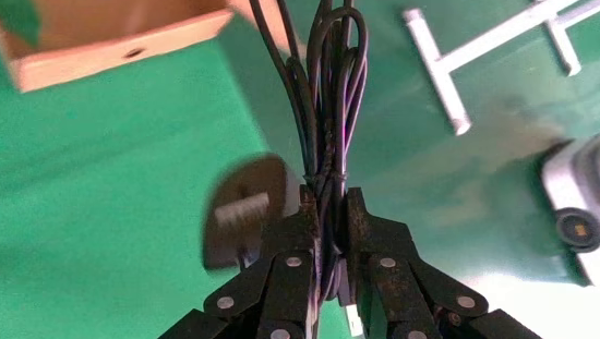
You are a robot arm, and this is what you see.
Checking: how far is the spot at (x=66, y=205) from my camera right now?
About 36.6 cm from the camera.
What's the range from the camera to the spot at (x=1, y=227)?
Close to 34.1 cm.
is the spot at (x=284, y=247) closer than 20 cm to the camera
yep
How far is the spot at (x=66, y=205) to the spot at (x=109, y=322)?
My estimate is 9.7 cm.
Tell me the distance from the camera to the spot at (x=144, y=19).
About 43.7 cm.
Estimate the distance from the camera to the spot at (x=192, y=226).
That's 41.1 cm.
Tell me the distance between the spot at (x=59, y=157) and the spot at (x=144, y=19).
Just about 15.0 cm.
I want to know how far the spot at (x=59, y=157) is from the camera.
Its depth is about 37.2 cm.
